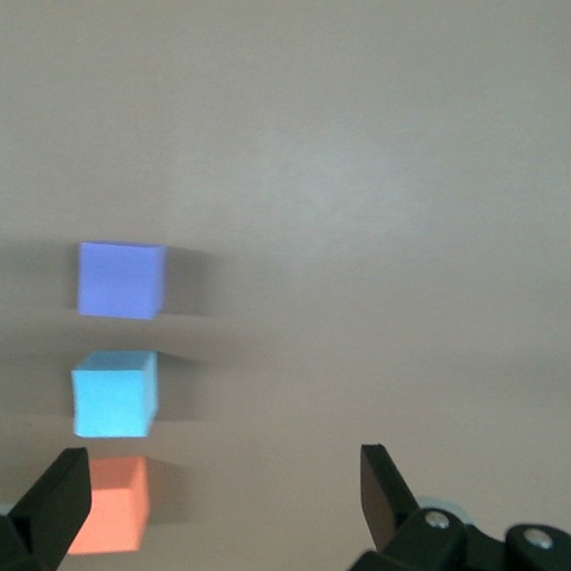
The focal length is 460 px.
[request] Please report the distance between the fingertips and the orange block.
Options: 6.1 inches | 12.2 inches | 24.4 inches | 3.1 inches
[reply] 12.2 inches
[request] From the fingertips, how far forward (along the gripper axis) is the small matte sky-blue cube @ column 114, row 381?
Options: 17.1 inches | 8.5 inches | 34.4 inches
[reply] 8.5 inches
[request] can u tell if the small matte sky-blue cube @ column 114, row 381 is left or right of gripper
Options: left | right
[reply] left
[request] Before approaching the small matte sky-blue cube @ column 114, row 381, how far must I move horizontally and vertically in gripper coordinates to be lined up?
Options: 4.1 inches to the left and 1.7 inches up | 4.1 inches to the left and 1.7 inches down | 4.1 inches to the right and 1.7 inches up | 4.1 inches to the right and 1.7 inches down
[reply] 4.1 inches to the left and 1.7 inches down
